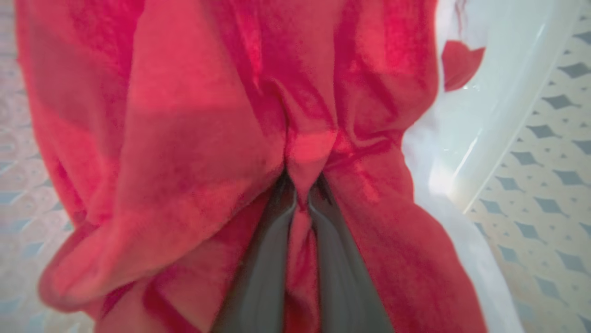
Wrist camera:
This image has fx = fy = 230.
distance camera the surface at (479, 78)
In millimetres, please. 109 mm
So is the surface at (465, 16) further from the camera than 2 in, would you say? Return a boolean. true
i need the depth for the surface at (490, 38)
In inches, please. 4.0 in
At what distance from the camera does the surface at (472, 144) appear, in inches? 4.7 in
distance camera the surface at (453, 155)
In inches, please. 4.8 in
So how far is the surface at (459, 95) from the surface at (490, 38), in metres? 0.029 m
